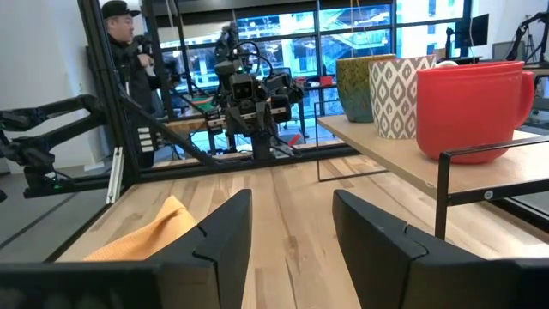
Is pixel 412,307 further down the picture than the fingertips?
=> yes
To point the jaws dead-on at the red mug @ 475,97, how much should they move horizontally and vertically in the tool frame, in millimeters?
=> 162 mm right, 19 mm up
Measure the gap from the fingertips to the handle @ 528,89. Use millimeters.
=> 286 mm
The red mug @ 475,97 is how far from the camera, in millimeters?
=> 237 mm
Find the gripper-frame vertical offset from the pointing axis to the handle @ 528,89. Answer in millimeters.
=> 22 mm up
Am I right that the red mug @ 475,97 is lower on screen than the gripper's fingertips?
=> no
